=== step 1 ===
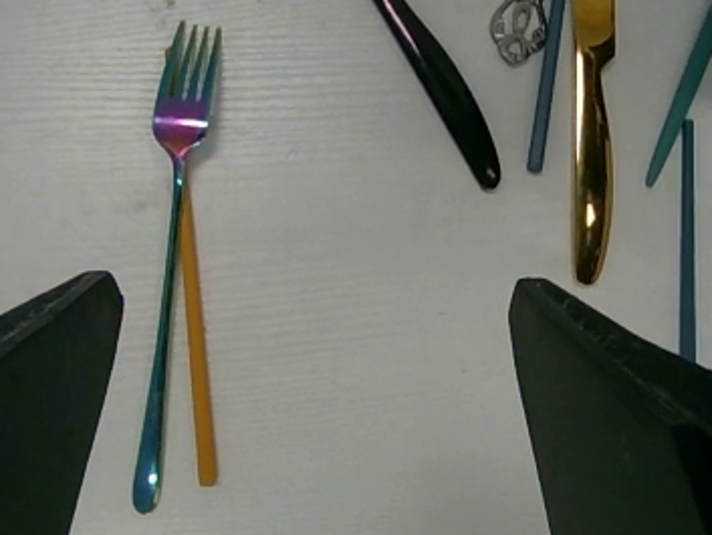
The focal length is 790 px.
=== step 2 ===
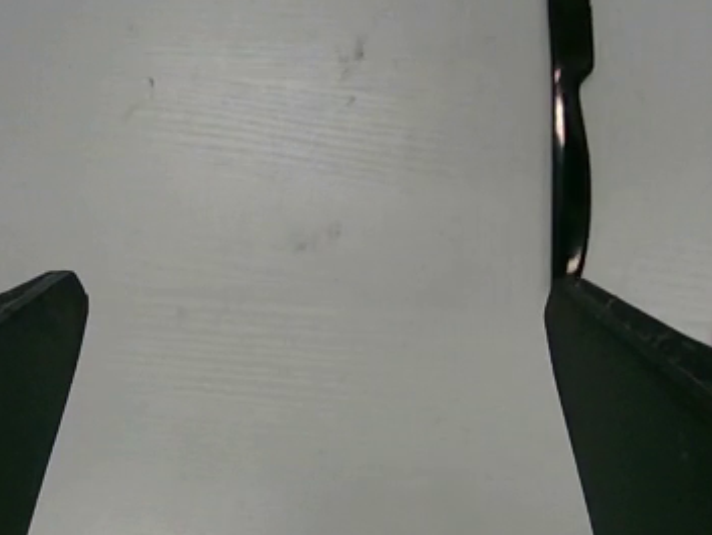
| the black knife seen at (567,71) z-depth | 34.8 cm |
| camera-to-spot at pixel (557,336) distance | 14.8 cm |
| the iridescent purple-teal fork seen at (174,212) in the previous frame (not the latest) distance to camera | 33.5 cm |
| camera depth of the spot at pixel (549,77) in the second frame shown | 35.1 cm |
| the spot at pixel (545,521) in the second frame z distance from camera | 34.4 cm |
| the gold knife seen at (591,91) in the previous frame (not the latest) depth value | 34.6 cm |
